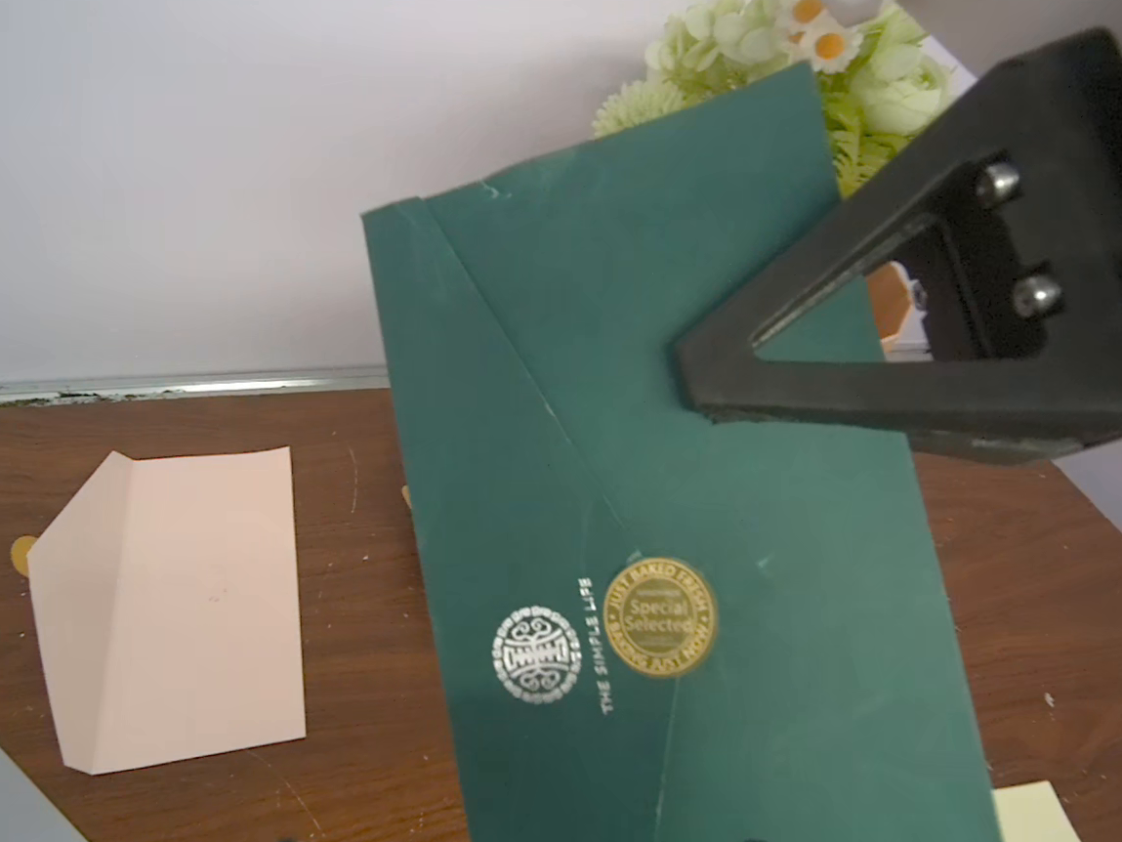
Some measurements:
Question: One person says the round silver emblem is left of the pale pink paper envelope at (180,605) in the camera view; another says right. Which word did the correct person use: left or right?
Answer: right

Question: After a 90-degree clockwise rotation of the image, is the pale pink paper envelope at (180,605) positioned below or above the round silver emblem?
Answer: above

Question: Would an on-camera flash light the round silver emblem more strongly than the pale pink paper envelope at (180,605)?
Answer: yes

